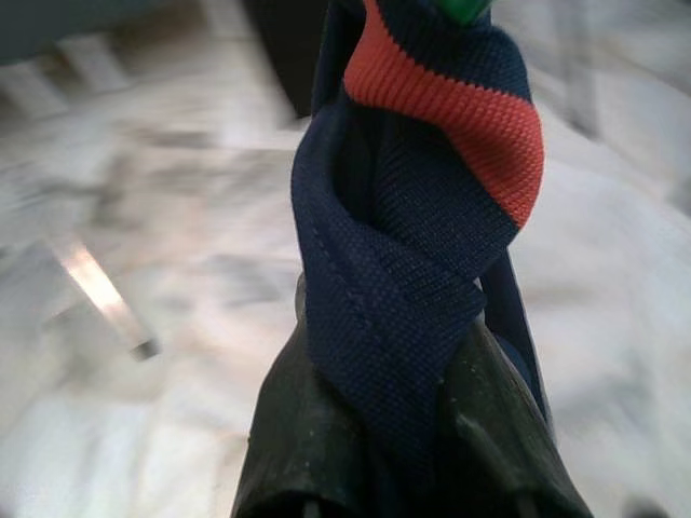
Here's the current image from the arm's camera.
Q: How far away from the viewer does pixel column 220, row 334 sit (cm)?
A: 84cm
Q: Of pixel column 157, row 297 and pixel column 122, row 475, which is a longer way from the camera?
A: pixel column 157, row 297
Q: how far away is pixel column 622, row 124 from pixel column 87, row 203
Answer in cm.
A: 126cm
Q: Check whether the distance from the camera to pixel column 622, row 124 exceeds 40cm.
A: yep
Q: Is it pixel column 82, row 286 or pixel column 458, row 183 that's closer to the camera?
A: pixel column 458, row 183
Q: Can you tell how far pixel column 87, row 203 is from the camera (cm)?
A: 103cm
